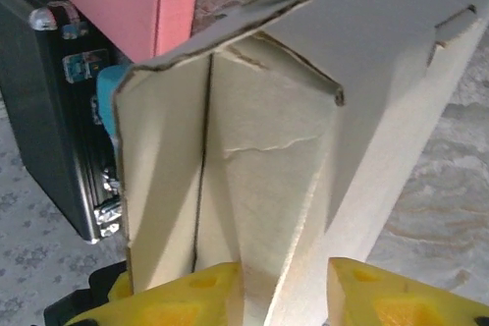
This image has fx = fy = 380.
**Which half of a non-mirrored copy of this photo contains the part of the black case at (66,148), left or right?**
left

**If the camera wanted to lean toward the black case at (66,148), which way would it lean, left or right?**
left

